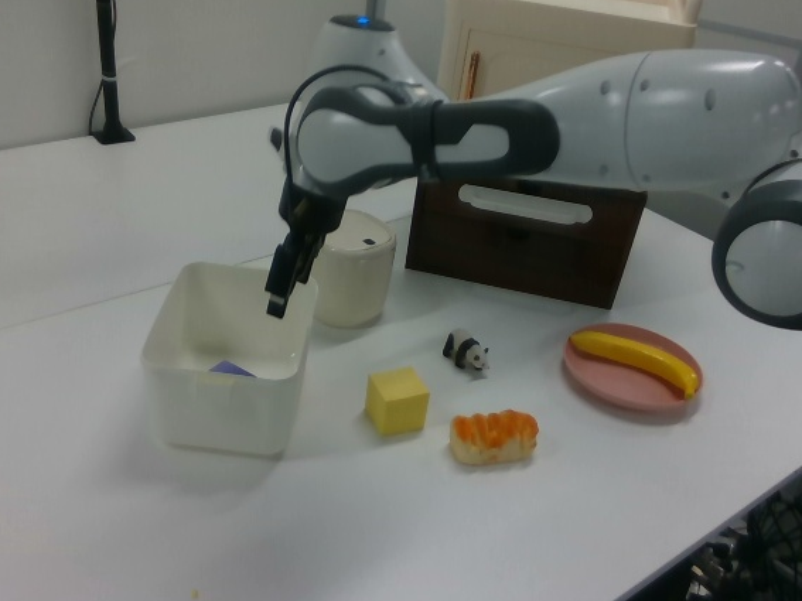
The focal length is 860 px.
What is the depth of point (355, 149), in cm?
76.6
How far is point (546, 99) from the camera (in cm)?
68.5
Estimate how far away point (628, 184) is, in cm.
69.8
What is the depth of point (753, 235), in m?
0.58
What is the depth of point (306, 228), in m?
0.97
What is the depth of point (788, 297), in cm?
57.6
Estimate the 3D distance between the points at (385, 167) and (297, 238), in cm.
23.7
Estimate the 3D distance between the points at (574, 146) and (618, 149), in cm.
3.4
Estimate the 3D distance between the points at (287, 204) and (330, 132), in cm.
20.5
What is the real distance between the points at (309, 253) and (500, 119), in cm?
35.8
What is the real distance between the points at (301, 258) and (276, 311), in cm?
7.1
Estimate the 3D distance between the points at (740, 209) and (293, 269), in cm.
49.4
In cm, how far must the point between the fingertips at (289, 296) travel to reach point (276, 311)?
5.7
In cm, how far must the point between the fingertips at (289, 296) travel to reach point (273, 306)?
5.8
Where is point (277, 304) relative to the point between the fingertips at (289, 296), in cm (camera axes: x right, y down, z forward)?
-0.9, 1.1, -5.8
